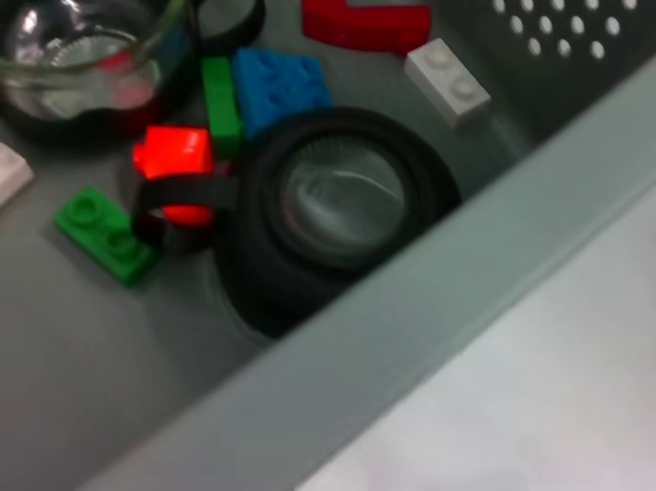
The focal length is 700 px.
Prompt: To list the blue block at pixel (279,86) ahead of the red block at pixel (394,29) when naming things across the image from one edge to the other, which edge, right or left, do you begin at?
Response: left

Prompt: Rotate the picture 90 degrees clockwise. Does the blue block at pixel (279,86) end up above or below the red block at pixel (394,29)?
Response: above

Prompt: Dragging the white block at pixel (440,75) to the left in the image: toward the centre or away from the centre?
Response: toward the centre

